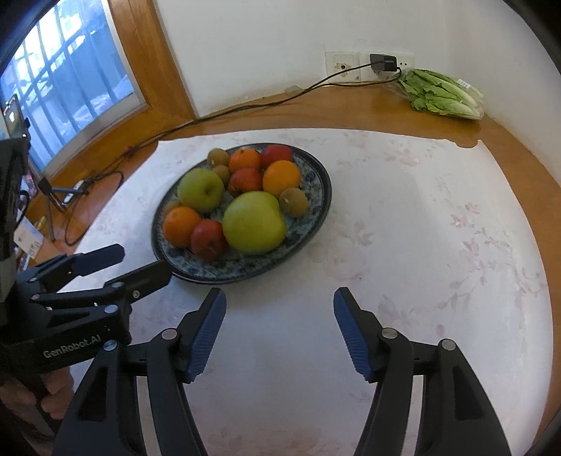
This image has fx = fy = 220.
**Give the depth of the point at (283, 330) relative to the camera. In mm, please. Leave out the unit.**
132

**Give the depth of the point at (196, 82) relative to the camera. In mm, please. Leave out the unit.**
370

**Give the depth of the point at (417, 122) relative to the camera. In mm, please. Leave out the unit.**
273

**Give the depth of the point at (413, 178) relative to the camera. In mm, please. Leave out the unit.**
190

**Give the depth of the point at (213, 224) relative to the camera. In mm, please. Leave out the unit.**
153

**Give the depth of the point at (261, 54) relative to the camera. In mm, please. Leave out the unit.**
353

